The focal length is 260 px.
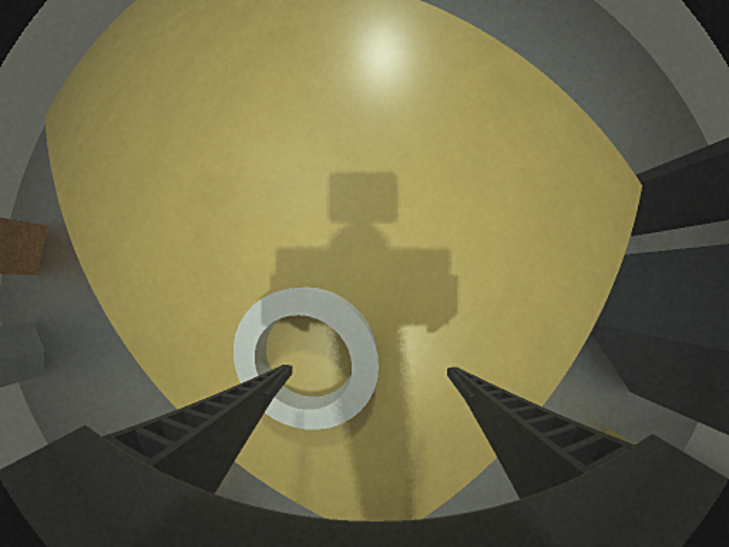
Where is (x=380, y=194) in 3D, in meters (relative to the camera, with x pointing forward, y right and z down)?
(0.206, 0.013, -0.064)

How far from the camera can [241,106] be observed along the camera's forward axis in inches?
8.28

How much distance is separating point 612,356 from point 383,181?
143.1cm

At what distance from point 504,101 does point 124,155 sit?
46.5 centimetres

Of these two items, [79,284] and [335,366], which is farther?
[79,284]

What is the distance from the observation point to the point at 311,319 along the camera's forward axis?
0.205 metres

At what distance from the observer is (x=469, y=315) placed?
203mm

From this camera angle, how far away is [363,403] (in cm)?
17.9

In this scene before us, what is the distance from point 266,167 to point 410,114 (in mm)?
139

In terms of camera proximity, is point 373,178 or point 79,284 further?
point 79,284

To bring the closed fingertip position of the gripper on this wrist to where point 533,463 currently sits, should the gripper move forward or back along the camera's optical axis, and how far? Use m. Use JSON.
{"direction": "back", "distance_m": 0.095}

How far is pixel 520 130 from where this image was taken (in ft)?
0.669

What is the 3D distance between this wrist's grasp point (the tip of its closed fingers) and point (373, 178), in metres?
0.150

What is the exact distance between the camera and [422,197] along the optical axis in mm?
205

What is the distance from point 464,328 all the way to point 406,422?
0.097 m

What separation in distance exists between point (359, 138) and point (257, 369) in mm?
210

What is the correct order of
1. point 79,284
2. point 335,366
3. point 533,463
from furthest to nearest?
point 79,284
point 335,366
point 533,463

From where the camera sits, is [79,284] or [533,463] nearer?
[533,463]

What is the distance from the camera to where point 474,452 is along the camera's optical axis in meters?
0.200

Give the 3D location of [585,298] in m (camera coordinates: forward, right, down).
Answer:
(0.200, 0.229, 0.026)

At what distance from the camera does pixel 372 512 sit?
20.1 cm

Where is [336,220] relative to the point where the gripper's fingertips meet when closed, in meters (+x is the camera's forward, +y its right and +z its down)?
(0.060, -0.026, -0.102)

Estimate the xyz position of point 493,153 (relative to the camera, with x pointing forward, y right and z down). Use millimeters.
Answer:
(204, 120, -112)

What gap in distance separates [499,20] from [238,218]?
1939mm

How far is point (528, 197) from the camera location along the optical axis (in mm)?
203

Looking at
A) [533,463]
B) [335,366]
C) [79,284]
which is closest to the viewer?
[533,463]
